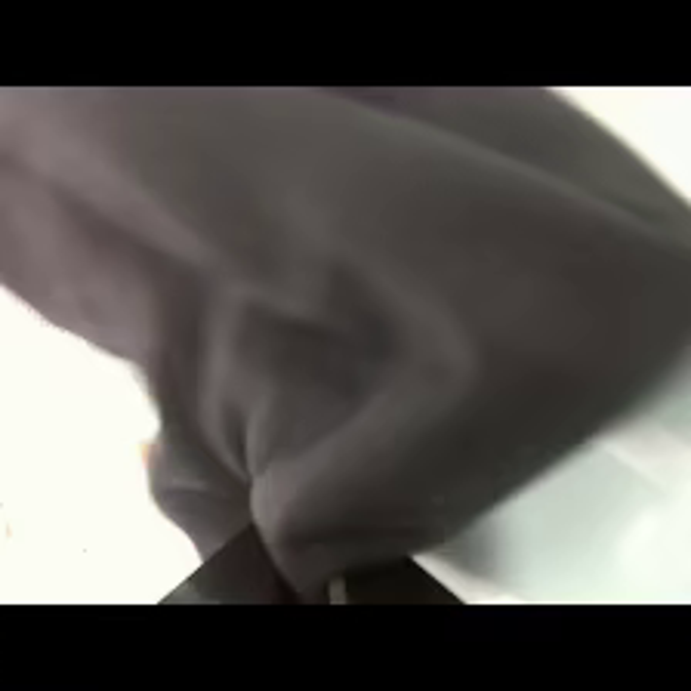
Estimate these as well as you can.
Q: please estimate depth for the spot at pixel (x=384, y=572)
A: 14.4 cm.
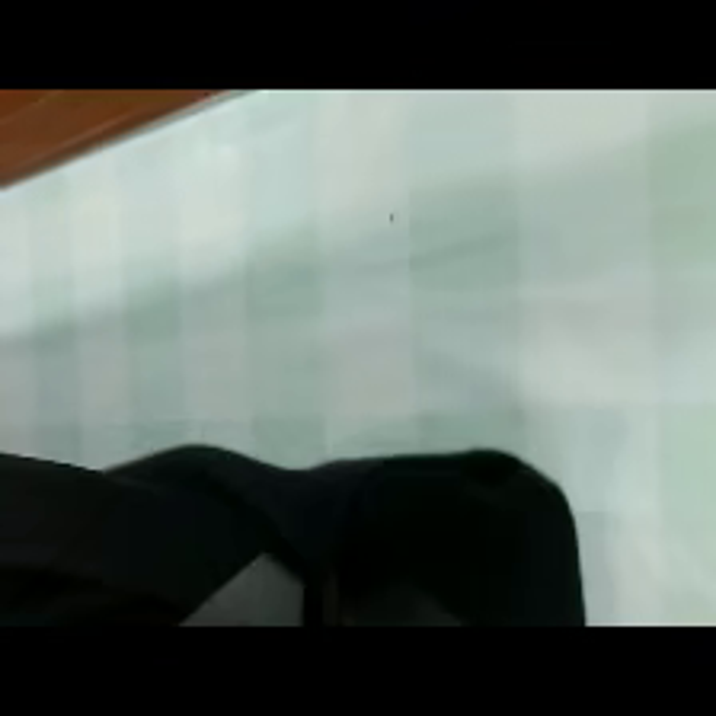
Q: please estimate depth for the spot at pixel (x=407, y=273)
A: 26.5 cm.
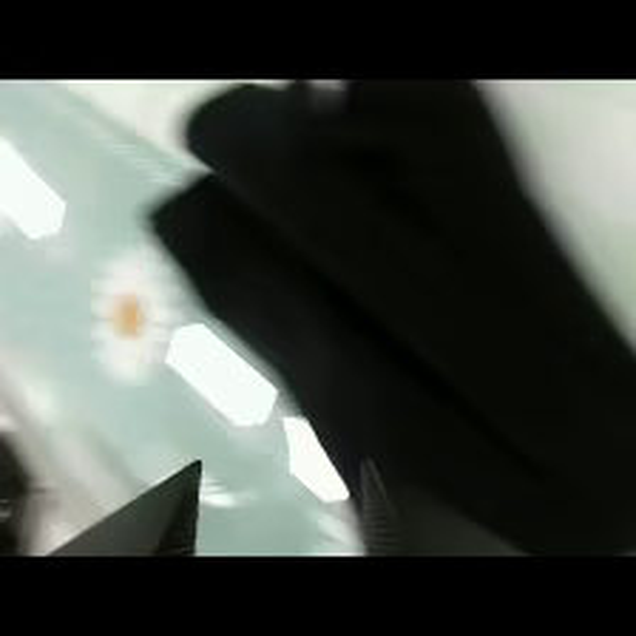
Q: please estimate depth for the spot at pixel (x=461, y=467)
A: 31.7 cm.
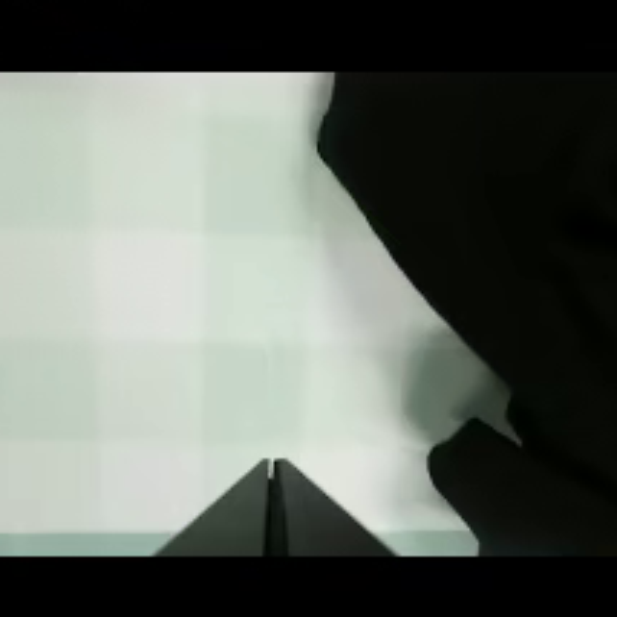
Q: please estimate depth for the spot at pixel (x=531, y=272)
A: 26.3 cm.
